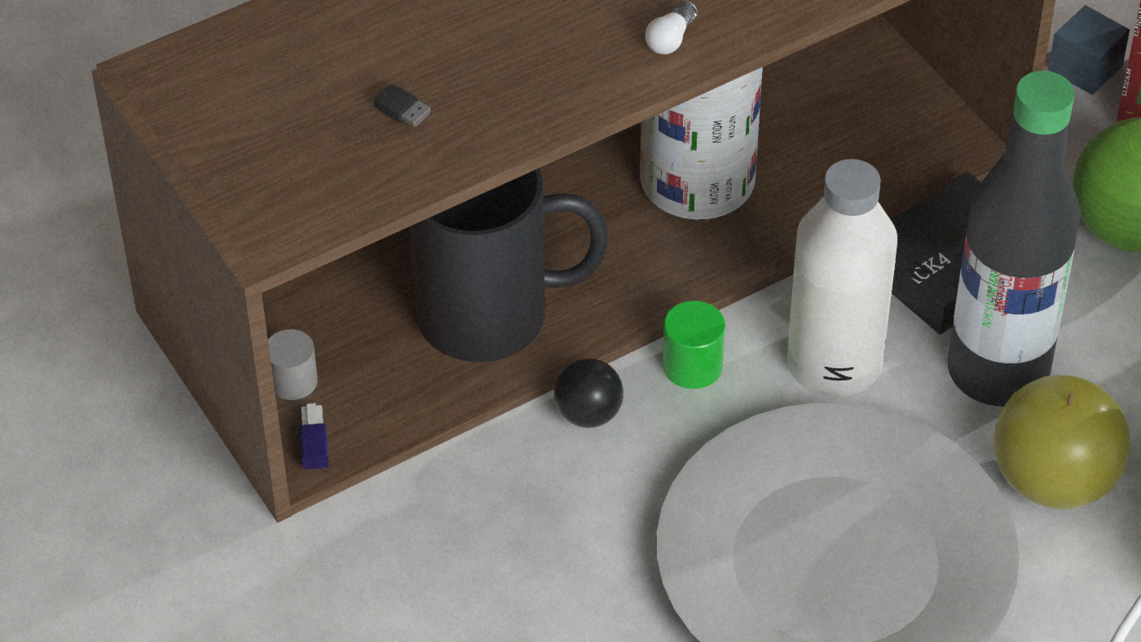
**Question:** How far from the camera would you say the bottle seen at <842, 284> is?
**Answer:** approximately 5.4 ft

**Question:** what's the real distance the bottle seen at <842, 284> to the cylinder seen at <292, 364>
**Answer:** approximately 1.0 ft

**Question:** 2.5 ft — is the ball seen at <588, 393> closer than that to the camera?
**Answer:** no

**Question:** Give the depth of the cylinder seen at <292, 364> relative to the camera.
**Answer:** approximately 5.6 ft

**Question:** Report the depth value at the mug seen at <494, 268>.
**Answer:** approximately 5.5 ft

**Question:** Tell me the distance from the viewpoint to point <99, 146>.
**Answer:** approximately 6.1 ft

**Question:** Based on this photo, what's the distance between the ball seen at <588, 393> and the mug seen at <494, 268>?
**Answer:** approximately 0.3 ft

